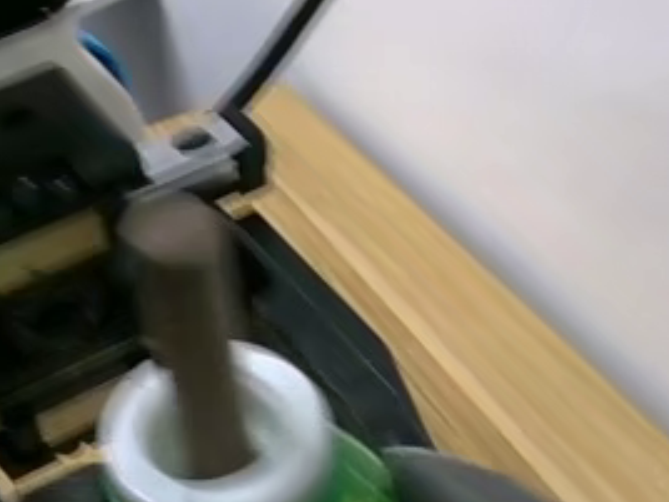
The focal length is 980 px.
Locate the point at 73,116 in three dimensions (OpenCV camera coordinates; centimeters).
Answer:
(-4.2, -2.2, 15.7)

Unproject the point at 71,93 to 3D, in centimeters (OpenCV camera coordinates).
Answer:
(-4.3, -2.6, 16.1)

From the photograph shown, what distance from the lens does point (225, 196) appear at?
0.170 meters

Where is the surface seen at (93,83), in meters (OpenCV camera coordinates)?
(-0.041, -0.028, 0.167)

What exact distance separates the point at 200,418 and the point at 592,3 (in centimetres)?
32.3

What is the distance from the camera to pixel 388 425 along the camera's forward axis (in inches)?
5.04

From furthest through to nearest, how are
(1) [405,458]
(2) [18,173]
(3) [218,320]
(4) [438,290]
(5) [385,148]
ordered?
(5) [385,148], (4) [438,290], (2) [18,173], (1) [405,458], (3) [218,320]

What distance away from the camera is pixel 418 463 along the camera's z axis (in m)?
0.098

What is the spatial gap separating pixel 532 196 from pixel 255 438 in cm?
37.9

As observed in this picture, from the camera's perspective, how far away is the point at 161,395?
88 mm

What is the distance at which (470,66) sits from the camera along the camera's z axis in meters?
0.466

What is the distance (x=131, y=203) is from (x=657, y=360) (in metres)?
0.299

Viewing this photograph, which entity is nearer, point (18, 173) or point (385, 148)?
point (18, 173)

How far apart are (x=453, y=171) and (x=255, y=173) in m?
0.351

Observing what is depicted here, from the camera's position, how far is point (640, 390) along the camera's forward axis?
41.8cm

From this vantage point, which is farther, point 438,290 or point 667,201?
point 438,290

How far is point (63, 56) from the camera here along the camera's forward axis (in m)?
0.167

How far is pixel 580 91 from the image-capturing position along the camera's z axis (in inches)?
15.62

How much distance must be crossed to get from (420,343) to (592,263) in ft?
0.267

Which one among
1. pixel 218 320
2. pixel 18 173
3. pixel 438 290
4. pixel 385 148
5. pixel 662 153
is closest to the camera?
pixel 218 320

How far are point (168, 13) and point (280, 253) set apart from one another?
2.697 feet

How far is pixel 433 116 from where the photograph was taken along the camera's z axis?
519 mm

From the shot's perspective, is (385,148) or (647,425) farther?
(385,148)
